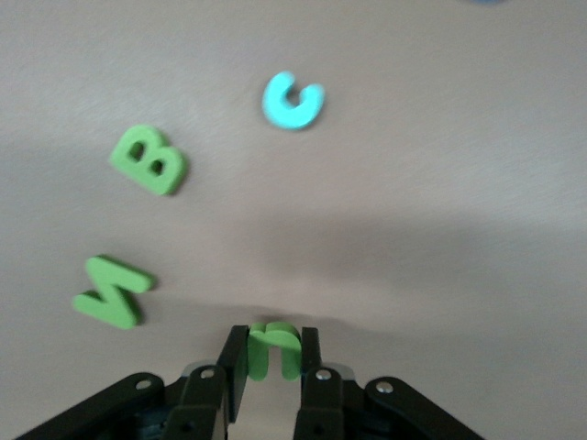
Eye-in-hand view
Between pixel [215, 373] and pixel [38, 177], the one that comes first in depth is pixel [215, 373].
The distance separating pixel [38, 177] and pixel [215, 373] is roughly 135 millimetres.
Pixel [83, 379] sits 186 millimetres from the camera.
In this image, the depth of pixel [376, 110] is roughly 167 millimetres.
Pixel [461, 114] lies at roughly 167 millimetres from the camera.
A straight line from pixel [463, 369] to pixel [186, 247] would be 155 millimetres long.
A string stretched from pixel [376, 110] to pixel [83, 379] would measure 203 millimetres.
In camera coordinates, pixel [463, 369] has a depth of 183 millimetres.
